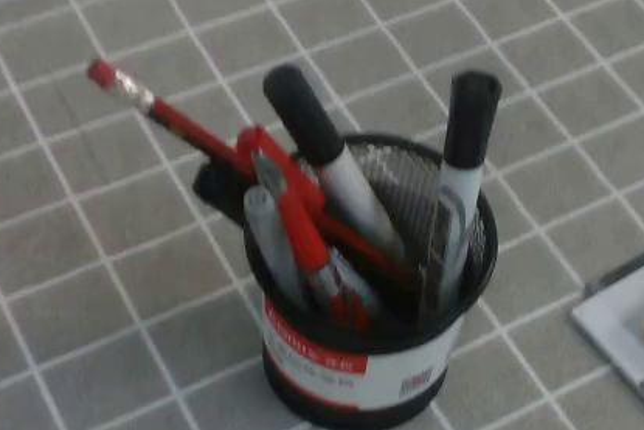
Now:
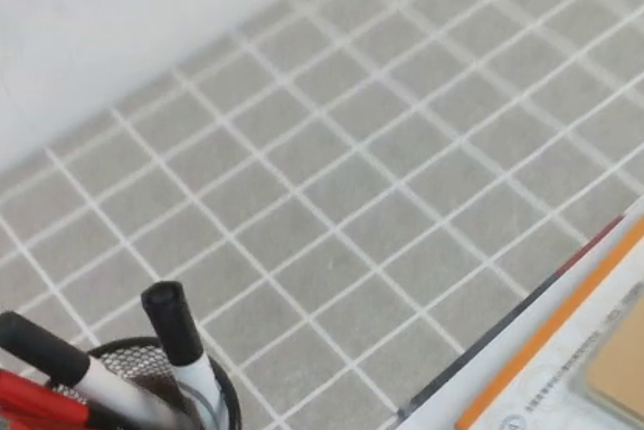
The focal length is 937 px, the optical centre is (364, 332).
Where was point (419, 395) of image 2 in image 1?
[609, 275]
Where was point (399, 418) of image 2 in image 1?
[585, 293]
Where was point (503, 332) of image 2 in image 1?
out of view
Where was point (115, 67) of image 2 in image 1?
out of view
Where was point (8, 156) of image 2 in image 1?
out of view
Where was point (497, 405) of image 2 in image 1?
out of view
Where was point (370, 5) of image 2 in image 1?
out of view
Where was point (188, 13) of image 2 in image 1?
out of view
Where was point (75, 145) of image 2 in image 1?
out of view
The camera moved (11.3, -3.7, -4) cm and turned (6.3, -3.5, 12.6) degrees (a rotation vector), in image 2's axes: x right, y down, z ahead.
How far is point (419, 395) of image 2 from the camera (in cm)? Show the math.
Same point in image 1: (609, 275)
Lens distortion: small
Corrected for the turn = (609, 275) rotated by (-6.3, 3.5, -12.6) degrees = (662, 318)
Parallax in x = 662 - 419 = 243 px
Pixels from centre = 662 - 364 = 298 px
Depth = (focal length · move right - pixels from centre · move ahead) / parallax = (937 · 11.3 - 298 · (-4)) / 243 = (10588.1 - (-1192)) / 243 = 11780.1 / 243 = 48.5 cm
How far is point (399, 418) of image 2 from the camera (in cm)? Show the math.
Same point in image 1: (585, 293)
Lens distortion: small
Corrected for the turn = (585, 293) rotated by (-6.3, 3.5, -12.6) degrees = (643, 341)
Parallax in x = 643 - 399 = 244 px
Pixels from centre = 643 - 364 = 279 px
Depth = (focal length · move right - pixels from centre · move ahead) / parallax = (937 · 11.3 - 279 · (-4)) / 244 = (10588.1 - (-1116)) / 244 = 11704.1 / 244 = 48.0 cm
